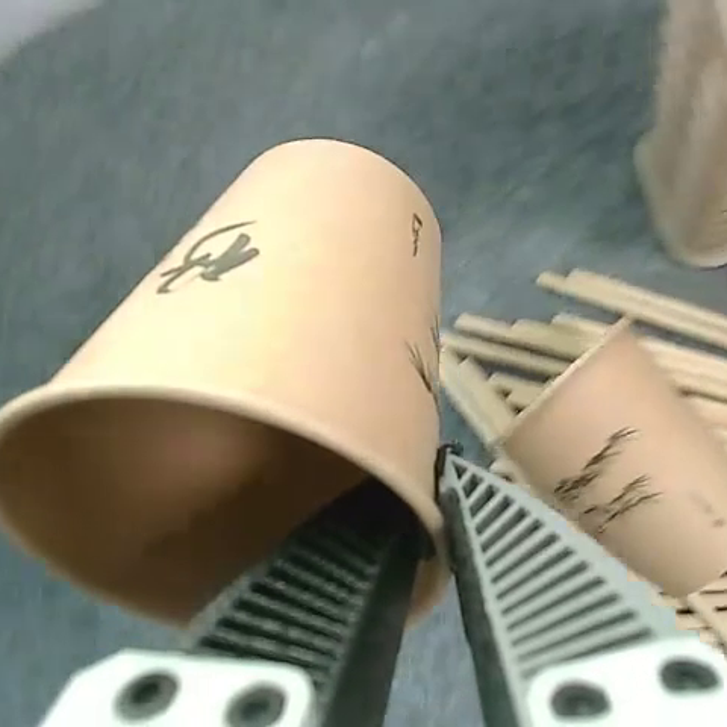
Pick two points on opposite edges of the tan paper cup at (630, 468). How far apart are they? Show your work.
True size ~ 8.9 cm
Endpoints: (558, 379), (716, 576)
Size in the image = sqrt((716 - 558)**2 + (576 - 379)**2) = 253 px
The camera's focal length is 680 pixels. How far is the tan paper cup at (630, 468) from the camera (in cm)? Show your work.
Depth = focal length * true size / size in the image = 680 * 8.9 / 253 = 23.9 cm
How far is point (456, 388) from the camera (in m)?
0.321
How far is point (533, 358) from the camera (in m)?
0.318
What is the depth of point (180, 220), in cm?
37.1
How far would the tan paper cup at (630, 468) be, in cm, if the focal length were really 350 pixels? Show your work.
Depth = focal length * true size / size in the image = 350 * 8.9 / 253 = 12.3 cm
